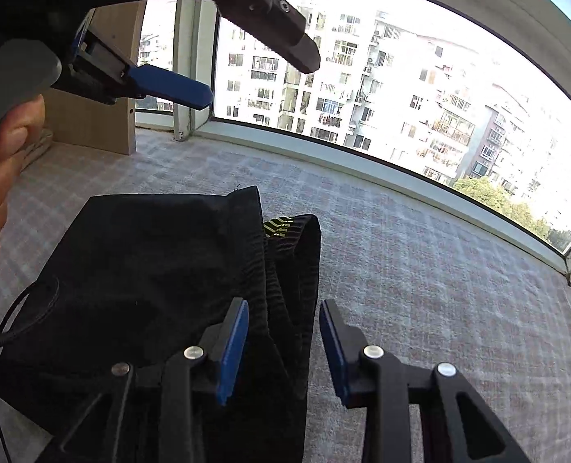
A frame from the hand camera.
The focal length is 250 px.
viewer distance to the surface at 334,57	12.3 in
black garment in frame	Y
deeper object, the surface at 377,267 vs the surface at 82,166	the surface at 82,166
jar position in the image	jar not visible
